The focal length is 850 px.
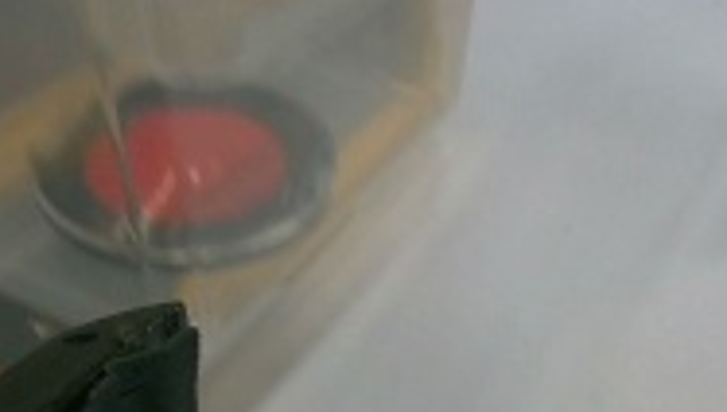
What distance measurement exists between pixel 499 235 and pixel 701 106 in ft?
0.547

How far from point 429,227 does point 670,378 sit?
0.409 feet

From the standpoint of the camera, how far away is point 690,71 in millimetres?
479

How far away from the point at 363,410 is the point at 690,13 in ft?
1.217

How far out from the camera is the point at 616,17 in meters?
0.526

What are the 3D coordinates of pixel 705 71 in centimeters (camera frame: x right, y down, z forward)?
(20.0, -8.0, 48.0)

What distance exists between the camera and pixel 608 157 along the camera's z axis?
0.415 meters

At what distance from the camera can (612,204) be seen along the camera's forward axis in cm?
38.9

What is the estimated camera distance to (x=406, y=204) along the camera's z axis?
387mm

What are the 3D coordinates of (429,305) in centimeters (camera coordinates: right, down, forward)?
(2.7, 4.0, 33.9)

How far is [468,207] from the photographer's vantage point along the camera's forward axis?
38.4cm

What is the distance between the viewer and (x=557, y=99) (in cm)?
45.5

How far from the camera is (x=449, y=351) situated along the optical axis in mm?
320

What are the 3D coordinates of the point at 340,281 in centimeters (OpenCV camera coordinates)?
(-0.8, 3.1, 34.8)

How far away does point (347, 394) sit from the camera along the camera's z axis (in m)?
0.305

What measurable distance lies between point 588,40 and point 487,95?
0.304 ft
